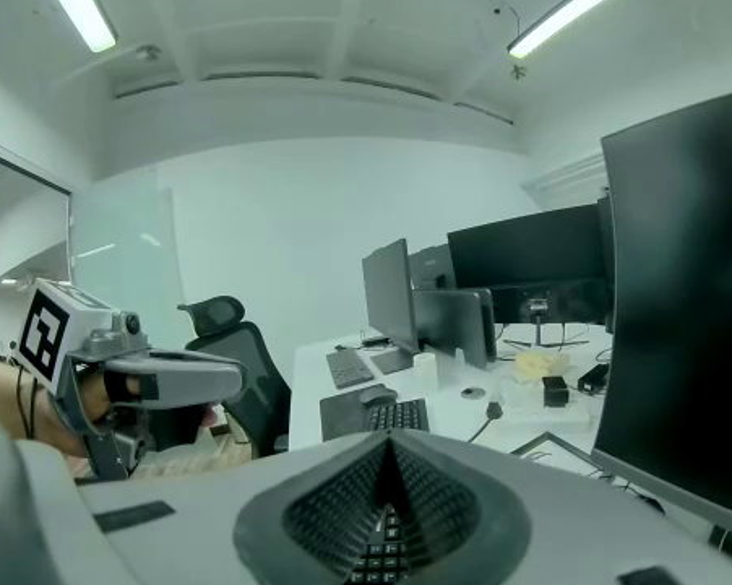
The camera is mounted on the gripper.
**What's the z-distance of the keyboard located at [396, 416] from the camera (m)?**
It's 0.51 m away.

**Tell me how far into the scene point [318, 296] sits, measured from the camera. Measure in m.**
Its depth is about 1.99 m.

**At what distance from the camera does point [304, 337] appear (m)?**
About 1.92 m.

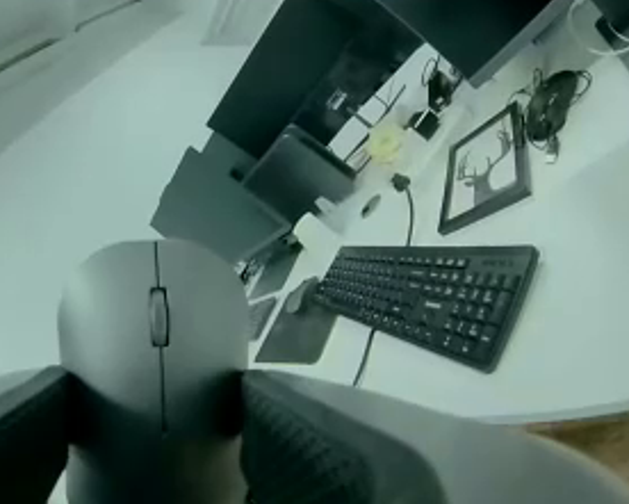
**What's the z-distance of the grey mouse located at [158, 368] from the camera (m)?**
It's 0.10 m away.

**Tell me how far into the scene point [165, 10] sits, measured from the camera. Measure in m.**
Its depth is about 3.17 m.

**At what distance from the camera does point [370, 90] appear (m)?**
About 1.02 m.

